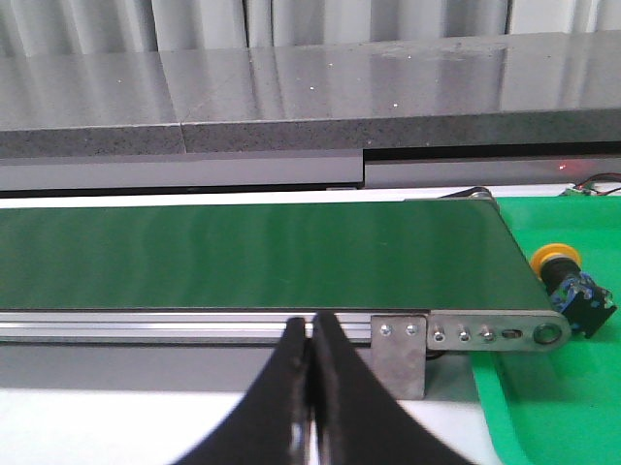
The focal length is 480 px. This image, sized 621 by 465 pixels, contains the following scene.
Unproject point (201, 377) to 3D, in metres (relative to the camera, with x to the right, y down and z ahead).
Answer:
(-0.077, 0.113, 0.348)

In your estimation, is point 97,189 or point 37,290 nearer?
point 37,290

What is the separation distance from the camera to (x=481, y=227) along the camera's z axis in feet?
1.232

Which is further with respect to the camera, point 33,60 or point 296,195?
point 33,60

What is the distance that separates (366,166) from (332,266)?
0.985 feet

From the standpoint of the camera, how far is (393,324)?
292 millimetres

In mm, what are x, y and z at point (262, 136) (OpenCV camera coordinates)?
(-55, -105, 585)

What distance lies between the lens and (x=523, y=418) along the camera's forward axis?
29.7 centimetres

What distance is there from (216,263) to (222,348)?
2.78 inches

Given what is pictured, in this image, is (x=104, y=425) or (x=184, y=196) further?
(x=184, y=196)

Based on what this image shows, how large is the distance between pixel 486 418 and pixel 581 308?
5.05 inches

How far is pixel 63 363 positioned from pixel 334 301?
220 mm

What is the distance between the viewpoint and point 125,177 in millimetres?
636

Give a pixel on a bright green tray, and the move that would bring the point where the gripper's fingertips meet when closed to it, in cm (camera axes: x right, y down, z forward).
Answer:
(553, 388), offset (15.8, 7.8, 19.8)

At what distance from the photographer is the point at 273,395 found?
79 mm

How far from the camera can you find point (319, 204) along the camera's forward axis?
0.425 m

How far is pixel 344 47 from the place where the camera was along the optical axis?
102.2 centimetres

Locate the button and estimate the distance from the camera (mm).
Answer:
(568, 281), 357 mm

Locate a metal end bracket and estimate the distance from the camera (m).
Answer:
(466, 334), 0.284 m

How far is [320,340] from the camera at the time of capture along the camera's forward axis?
9.8 centimetres
